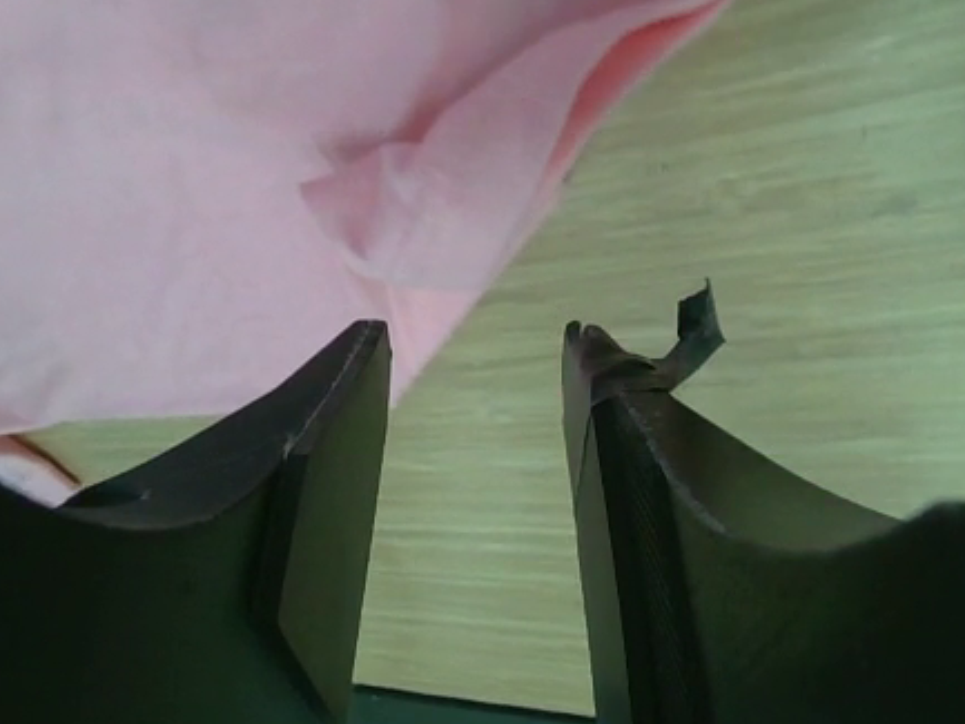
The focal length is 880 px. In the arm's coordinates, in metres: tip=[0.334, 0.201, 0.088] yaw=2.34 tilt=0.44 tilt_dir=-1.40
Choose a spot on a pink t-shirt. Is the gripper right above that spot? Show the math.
Pink t-shirt: at (206, 30)
Spot straight below the gripper: (581, 160)
Offset right in the picture ≈ -0.102 m
Offset up in the picture ≈ 0.014 m
Picture right, in the arm's axes = (cos(yaw), sin(yaw)) = (cos(2.34), sin(2.34)) = (-0.696, 0.718)
Picture up, in the arm's axes = (-sin(yaw), cos(yaw)) = (-0.718, -0.696)
Move = offset right · picture right + offset up · picture up = -0.102 · (-0.696, 0.718) + 0.014 · (-0.718, -0.696) = (0.061, -0.083) m
New position = tip + move = (0.334, 0.201) + (0.061, -0.083) = (0.395, 0.118) m
Distance to move = √(0.061² + (-0.083)²) = 0.103 m
Lined up (within 0.02 m)? 0.103 ≥ 0.02, so no
